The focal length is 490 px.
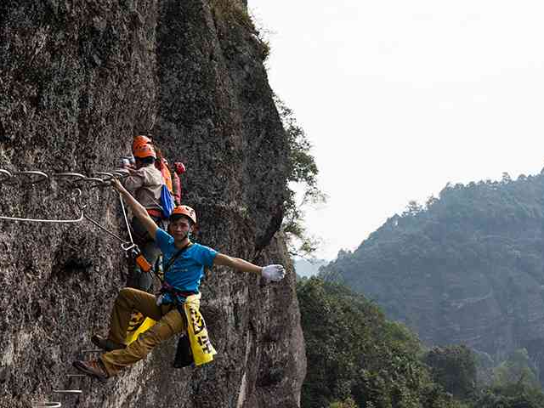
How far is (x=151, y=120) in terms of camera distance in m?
8.01

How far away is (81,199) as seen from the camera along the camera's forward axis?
17.0 feet

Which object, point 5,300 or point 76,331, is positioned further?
point 76,331

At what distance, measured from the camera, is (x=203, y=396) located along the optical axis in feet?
31.0

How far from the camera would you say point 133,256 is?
6137mm

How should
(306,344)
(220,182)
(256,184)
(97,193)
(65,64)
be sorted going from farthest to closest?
1. (306,344)
2. (256,184)
3. (220,182)
4. (97,193)
5. (65,64)

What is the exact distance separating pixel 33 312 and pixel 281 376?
1316 centimetres

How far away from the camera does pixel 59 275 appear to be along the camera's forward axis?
5.03 m

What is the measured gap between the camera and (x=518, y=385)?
47.7 meters

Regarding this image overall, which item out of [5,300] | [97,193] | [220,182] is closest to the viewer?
[5,300]

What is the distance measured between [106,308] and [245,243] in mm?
4957

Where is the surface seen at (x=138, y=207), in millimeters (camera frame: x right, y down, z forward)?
(-1420, 41, 5242)

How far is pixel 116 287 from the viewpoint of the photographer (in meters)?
6.19

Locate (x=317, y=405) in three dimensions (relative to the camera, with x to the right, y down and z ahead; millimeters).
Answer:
(2509, 11099, 27088)

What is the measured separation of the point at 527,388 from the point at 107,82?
56.8 metres

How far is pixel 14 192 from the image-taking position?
13.3 ft

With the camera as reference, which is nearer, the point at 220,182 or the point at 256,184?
the point at 220,182

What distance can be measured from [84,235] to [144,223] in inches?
27.0

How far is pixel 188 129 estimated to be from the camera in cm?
906

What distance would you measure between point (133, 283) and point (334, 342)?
25353 mm

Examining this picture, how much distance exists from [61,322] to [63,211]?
1131 mm

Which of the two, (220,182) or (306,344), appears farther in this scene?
(306,344)

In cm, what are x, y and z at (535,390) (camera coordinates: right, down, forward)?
(2533, 1791, 4703)
